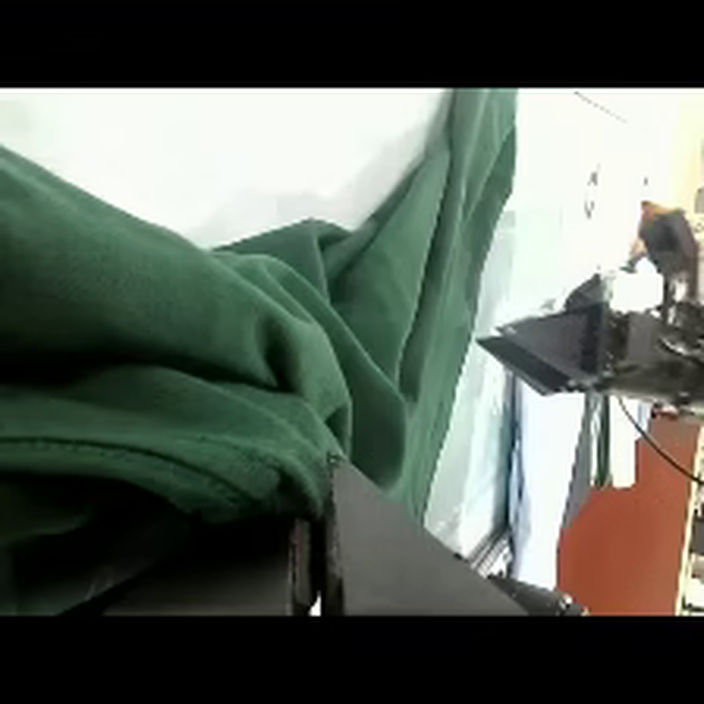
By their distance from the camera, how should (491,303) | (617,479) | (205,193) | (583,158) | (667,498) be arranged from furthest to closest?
1. (667,498)
2. (617,479)
3. (583,158)
4. (491,303)
5. (205,193)

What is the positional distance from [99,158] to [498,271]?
428 millimetres

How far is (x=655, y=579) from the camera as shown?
1.496 meters

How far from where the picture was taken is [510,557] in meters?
0.753

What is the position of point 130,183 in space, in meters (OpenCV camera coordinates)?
(-0.068, -0.063, 0.261)

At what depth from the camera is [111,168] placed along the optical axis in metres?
0.253

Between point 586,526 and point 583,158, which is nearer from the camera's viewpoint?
point 583,158

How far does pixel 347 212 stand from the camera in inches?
15.63

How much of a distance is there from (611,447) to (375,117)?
92.8 centimetres

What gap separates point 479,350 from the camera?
590mm

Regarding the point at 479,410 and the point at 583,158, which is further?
the point at 583,158

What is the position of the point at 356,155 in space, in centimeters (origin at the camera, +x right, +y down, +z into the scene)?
(1.5, -11.0, 39.7)

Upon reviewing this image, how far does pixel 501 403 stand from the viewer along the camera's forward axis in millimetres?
679

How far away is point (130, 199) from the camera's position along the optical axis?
10.33 inches

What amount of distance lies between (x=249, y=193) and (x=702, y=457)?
146.7cm

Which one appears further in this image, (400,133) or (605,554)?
(605,554)

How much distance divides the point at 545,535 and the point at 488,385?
237 mm

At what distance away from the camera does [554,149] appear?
0.721m

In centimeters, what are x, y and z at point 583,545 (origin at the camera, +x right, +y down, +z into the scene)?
(51.5, 36.7, 152.6)

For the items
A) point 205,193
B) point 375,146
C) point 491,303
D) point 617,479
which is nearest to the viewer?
point 205,193

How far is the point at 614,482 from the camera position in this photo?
1212mm

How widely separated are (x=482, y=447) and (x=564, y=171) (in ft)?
1.009
